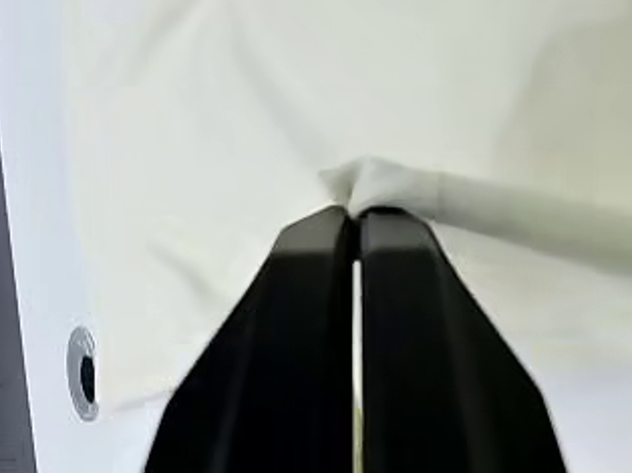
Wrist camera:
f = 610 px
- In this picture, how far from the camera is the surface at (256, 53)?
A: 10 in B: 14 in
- A
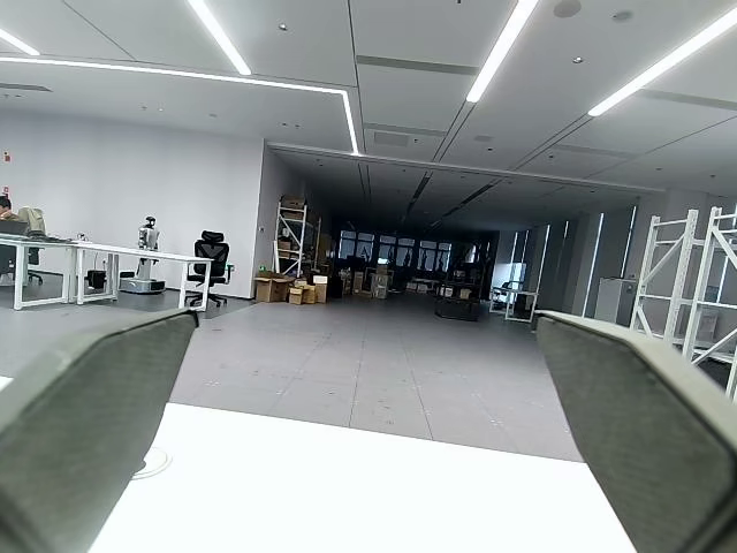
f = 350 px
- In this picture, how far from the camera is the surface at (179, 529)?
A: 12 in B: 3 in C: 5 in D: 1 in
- A
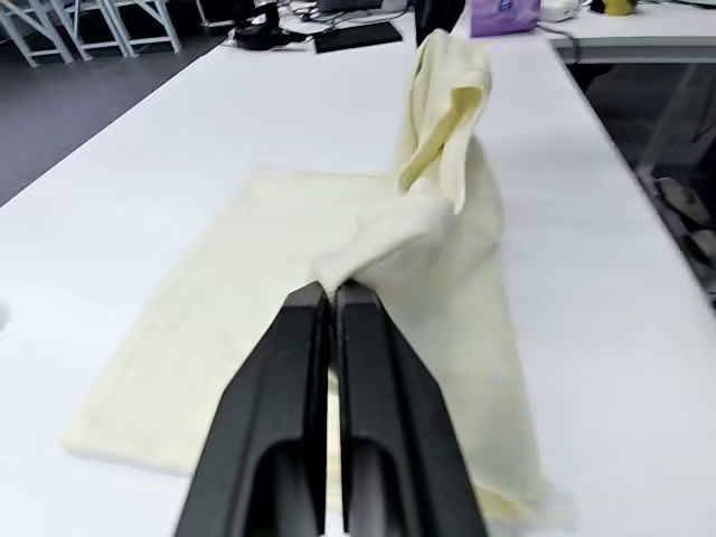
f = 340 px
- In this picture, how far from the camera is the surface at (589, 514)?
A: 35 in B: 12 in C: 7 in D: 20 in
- C
